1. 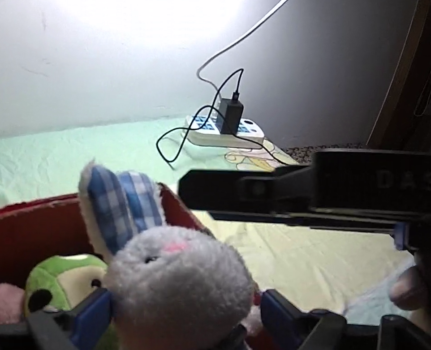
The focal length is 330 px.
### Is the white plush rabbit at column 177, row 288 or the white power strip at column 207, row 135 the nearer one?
The white plush rabbit is closest.

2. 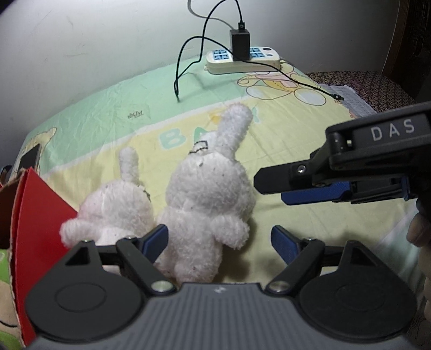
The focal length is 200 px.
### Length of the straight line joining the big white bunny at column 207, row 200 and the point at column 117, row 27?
Estimated: 48 cm.

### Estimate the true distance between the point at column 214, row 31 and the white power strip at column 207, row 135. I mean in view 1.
Roughly 26 cm.

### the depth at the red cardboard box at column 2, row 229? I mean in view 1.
I'd say 21 cm.

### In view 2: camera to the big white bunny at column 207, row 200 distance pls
I'd say 15 cm.

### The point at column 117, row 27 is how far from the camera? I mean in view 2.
Looks like 32 cm.

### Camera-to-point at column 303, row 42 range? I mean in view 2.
Maybe 55 cm.

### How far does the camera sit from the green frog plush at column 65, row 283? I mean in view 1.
That's 19 cm.

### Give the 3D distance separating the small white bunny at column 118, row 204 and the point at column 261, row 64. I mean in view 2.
~36 cm

